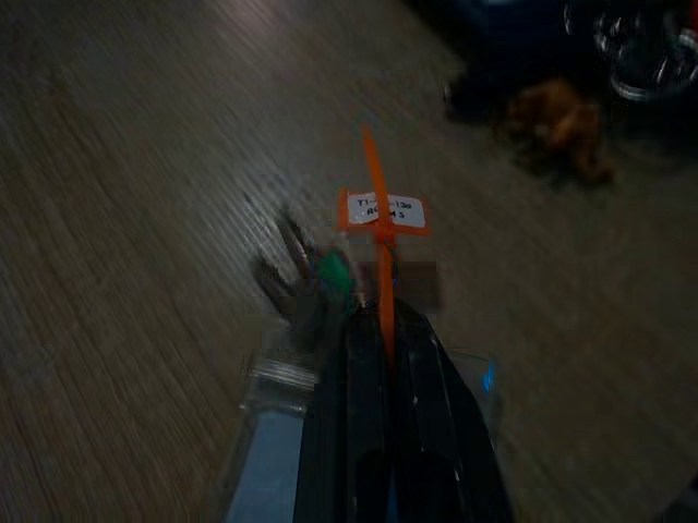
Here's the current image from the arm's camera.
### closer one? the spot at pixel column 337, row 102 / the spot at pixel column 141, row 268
The spot at pixel column 141, row 268.

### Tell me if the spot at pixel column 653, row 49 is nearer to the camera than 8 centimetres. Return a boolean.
False

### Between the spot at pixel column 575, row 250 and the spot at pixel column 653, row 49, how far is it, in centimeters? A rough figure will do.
7 centimetres.

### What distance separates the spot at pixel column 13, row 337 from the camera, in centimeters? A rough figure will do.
13 centimetres.

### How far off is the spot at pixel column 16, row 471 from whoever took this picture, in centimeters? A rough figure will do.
12 centimetres.

